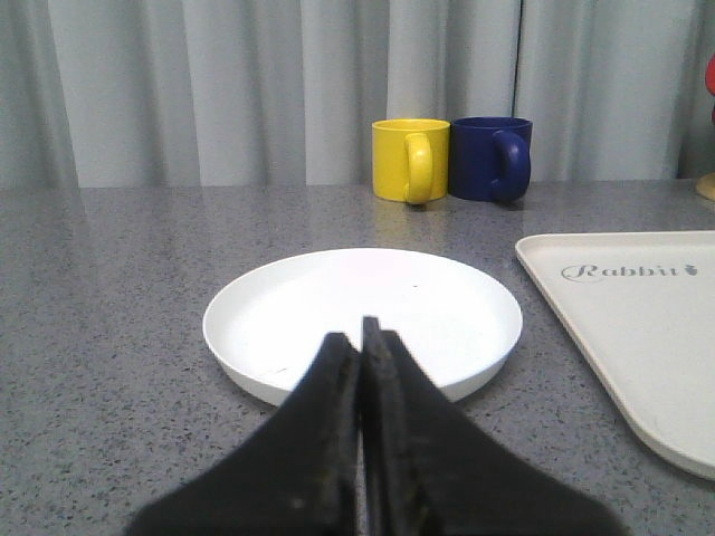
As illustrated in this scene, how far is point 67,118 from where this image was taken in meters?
0.670

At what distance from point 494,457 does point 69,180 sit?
757mm

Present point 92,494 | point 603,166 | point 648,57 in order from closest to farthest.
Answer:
1. point 92,494
2. point 648,57
3. point 603,166

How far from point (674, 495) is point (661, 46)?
0.570m

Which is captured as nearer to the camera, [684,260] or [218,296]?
[218,296]

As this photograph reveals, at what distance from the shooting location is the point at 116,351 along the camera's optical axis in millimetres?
324

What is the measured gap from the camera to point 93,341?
33.6 centimetres

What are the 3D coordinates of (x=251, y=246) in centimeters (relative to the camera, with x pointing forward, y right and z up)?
(49.2, -9.6, -0.3)

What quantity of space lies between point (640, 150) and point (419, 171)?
309mm

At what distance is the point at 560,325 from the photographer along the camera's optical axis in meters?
0.342

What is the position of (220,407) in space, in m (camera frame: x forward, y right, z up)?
(0.272, -0.068, -0.081)

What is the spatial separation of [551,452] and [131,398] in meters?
0.203

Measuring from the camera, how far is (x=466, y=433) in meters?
0.078

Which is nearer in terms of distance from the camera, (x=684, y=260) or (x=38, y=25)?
(x=684, y=260)

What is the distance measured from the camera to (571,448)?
0.239 meters

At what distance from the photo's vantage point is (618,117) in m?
0.662

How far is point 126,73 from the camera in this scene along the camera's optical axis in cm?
65.5

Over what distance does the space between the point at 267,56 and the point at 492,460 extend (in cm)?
66.0

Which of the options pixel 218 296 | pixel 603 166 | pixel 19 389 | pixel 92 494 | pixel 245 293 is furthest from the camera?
pixel 603 166

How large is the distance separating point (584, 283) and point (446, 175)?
26.4 centimetres

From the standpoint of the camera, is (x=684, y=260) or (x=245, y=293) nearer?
(x=245, y=293)

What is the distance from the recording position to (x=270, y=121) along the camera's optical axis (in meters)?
0.694

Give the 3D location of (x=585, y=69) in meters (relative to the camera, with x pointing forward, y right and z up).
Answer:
(0.649, 0.268, 0.204)
